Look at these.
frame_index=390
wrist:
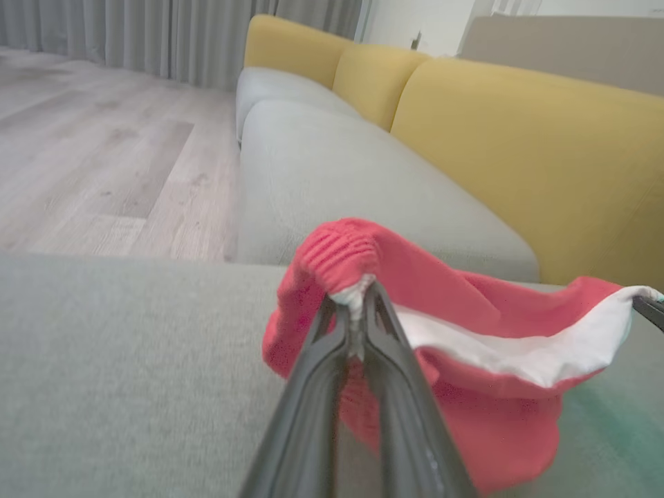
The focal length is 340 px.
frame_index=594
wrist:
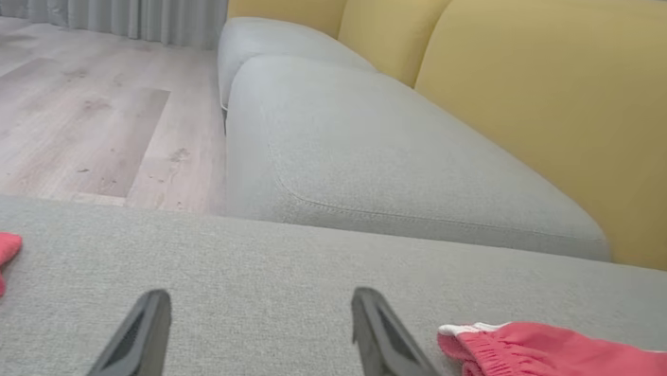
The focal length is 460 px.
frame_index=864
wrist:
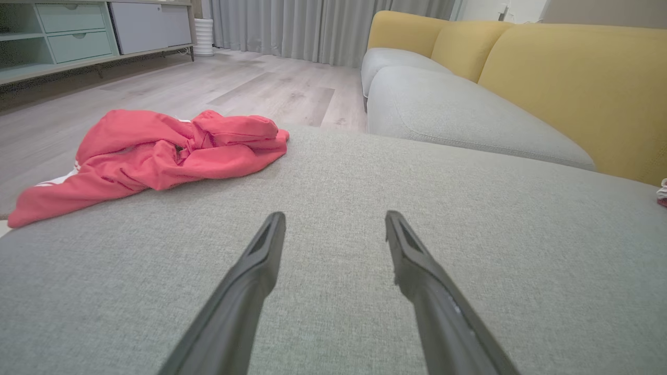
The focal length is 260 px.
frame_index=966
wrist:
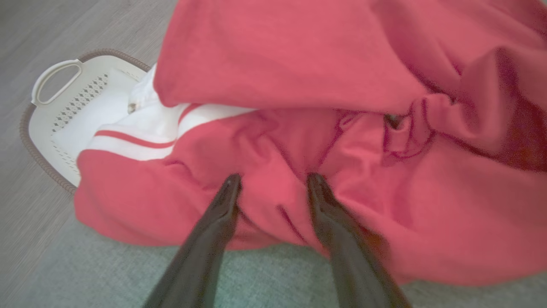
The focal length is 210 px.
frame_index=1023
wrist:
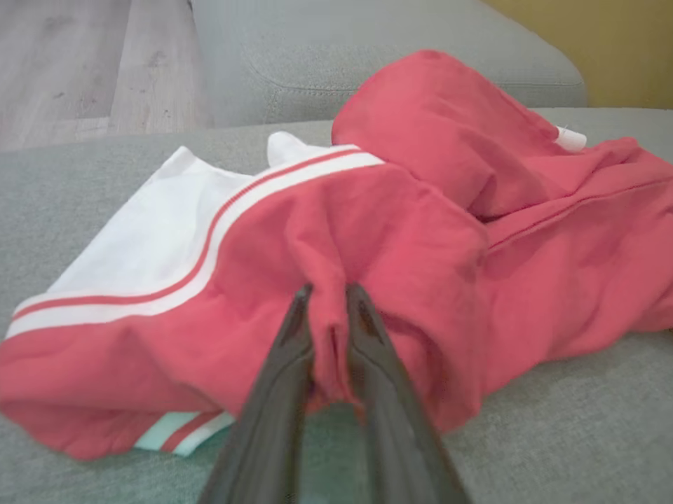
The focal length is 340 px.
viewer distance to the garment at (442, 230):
109 mm
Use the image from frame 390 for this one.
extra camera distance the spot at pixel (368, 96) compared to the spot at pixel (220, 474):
1624 mm
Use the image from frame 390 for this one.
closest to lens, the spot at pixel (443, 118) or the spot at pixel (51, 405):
the spot at pixel (51, 405)
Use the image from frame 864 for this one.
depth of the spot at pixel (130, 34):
1779 mm
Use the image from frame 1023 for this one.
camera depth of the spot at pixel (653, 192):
173 mm
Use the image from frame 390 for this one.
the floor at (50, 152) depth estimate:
1298 mm
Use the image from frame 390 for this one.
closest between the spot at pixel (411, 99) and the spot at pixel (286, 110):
the spot at pixel (286, 110)
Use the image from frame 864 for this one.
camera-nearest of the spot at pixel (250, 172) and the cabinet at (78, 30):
the spot at pixel (250, 172)
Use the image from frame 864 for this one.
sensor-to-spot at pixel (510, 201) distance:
305 mm
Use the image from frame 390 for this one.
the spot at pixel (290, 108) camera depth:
1190 mm
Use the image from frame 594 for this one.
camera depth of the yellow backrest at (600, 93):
935 mm
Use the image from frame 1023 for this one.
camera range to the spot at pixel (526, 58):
507 mm
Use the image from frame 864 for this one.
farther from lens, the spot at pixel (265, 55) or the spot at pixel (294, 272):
the spot at pixel (265, 55)
